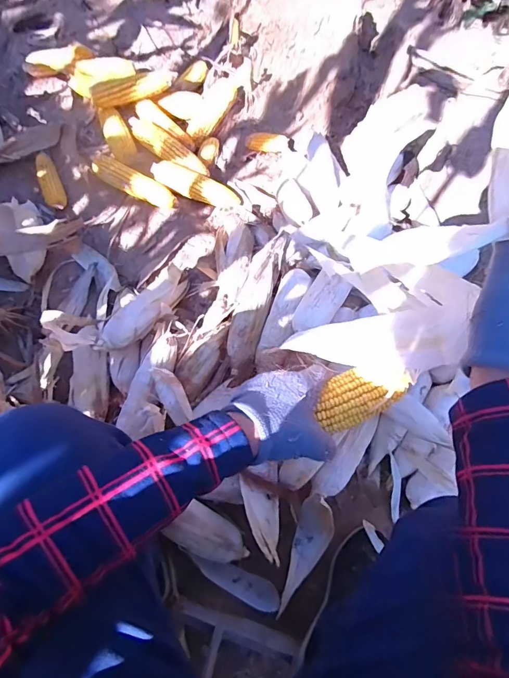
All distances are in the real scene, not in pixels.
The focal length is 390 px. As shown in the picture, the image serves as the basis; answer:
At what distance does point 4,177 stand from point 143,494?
2.914ft

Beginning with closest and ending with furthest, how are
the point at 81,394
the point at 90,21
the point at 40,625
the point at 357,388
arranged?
the point at 40,625 → the point at 357,388 → the point at 81,394 → the point at 90,21

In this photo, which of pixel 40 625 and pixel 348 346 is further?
pixel 348 346

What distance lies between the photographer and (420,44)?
0.944m

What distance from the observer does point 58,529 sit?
0.245m

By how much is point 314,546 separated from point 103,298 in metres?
0.584

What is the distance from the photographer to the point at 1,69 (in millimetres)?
963

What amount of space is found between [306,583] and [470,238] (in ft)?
1.890

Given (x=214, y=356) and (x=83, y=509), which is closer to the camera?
(x=83, y=509)

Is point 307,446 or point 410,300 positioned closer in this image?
point 307,446

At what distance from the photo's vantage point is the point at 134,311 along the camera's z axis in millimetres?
686

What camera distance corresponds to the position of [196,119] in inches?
35.43

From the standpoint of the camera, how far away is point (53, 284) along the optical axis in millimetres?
792

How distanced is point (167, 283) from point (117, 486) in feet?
1.672

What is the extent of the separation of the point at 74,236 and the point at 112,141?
24.9cm

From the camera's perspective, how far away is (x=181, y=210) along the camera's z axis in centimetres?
83.4

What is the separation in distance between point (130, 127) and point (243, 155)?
25.5 cm

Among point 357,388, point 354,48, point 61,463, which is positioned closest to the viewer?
point 61,463

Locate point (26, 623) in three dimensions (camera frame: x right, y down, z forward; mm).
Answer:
(-135, 169, 230)

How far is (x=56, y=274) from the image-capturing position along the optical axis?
0.801 m

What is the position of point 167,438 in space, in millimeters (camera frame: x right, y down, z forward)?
(-67, 77, 298)

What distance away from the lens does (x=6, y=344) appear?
76.6 cm

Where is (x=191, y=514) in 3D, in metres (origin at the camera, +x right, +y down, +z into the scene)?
(-0.096, 0.268, 0.591)
